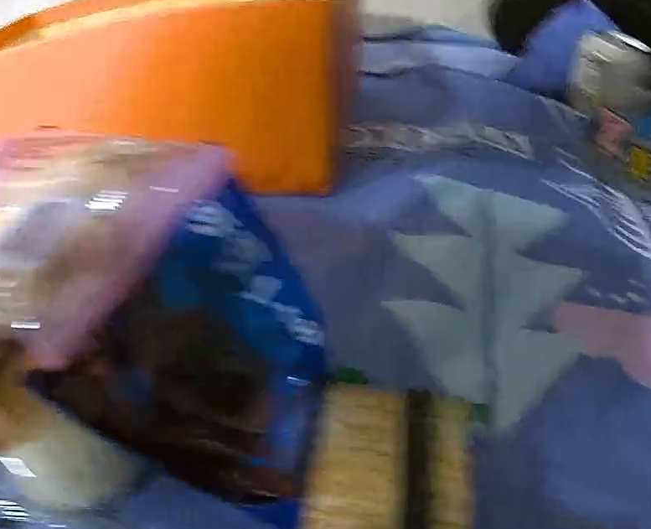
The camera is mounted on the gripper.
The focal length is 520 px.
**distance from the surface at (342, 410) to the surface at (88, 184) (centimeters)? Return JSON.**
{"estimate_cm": 10.4}

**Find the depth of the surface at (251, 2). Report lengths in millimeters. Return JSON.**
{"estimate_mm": 229}

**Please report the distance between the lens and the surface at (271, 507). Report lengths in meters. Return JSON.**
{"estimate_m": 0.138}

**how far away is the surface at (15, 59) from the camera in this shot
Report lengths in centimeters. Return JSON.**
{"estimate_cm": 24.8}

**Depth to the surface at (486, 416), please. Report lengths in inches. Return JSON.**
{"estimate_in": 6.8}

